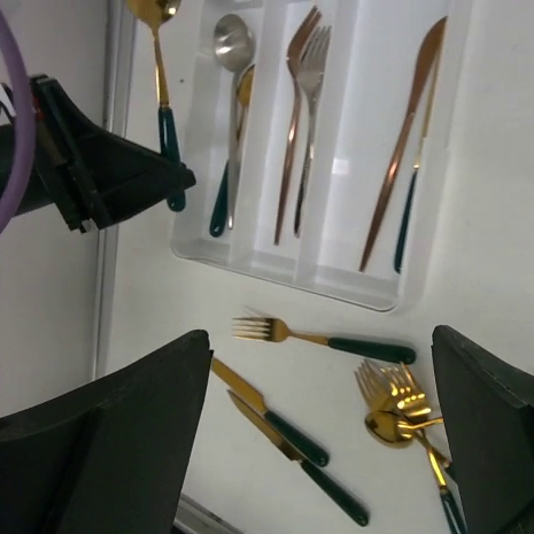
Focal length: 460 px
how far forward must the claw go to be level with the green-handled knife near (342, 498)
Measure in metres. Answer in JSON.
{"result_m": 0.030}
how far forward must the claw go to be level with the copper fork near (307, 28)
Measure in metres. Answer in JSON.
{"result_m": 0.353}
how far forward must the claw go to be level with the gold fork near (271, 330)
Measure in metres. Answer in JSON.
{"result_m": 0.173}
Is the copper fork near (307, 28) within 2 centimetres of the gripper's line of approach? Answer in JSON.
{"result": false}
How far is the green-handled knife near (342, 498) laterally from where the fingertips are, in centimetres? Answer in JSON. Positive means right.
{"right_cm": 1.1}
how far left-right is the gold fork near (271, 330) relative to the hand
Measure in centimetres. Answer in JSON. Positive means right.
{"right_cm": -5.9}
